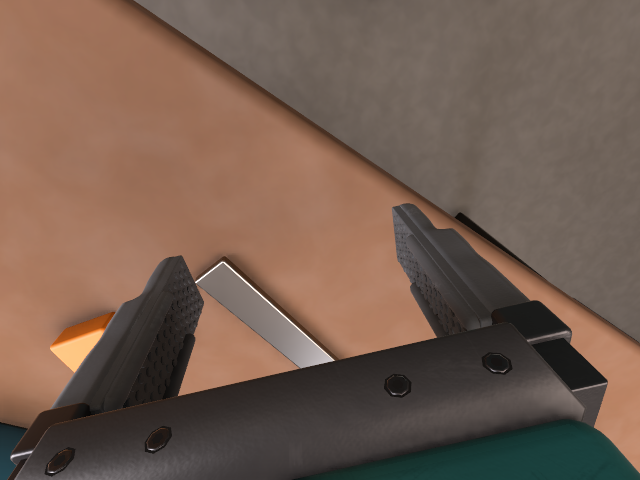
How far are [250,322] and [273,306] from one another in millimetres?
24

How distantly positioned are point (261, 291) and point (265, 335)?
0.138 ft

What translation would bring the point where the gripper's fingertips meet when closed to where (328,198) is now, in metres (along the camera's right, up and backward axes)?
(0.018, 0.037, -0.077)

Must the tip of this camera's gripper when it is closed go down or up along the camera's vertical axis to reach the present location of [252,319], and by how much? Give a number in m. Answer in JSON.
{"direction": "down", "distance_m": 0.055}

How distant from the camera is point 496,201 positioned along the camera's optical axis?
1154mm

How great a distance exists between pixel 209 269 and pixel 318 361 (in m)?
0.127

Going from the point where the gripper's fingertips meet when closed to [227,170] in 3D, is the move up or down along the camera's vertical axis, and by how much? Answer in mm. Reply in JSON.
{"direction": "up", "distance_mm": 53}

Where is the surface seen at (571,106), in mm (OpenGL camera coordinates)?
(781, 415, -1026)

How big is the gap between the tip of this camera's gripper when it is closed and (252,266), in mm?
104

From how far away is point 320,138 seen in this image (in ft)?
0.700

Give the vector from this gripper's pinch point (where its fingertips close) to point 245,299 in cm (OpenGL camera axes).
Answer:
(-4.5, -3.8, -9.9)

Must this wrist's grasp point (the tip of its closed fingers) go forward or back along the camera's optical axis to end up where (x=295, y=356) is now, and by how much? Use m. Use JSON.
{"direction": "forward", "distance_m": 0.132}

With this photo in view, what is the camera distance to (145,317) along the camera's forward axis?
110 millimetres

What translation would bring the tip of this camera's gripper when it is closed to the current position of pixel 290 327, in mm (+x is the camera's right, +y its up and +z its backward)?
(-12, -64, -117)

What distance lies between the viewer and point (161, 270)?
0.135m

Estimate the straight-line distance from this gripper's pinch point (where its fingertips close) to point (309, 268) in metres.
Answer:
0.103

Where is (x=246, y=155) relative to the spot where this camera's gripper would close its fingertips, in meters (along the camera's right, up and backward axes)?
(-0.035, 0.062, -0.058)

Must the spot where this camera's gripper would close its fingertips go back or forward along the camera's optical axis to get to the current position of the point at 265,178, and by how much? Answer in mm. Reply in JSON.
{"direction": "forward", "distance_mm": 66}

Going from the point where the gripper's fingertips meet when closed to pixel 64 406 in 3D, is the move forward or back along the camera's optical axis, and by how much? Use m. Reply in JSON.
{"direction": "back", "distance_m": 0.072}

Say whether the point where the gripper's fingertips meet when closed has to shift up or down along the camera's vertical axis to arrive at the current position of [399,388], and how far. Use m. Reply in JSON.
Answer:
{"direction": "down", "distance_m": 0.018}
